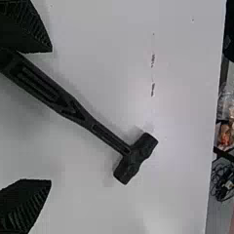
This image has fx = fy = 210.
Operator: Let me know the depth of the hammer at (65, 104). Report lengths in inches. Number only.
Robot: 7.7
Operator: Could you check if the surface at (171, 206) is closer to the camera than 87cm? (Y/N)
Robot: Y
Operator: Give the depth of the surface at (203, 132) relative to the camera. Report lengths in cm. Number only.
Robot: 35.8
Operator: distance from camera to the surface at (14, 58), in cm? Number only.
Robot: 16.2
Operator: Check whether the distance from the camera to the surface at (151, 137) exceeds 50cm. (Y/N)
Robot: N
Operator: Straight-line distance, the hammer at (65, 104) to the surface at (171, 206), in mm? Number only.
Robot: 296
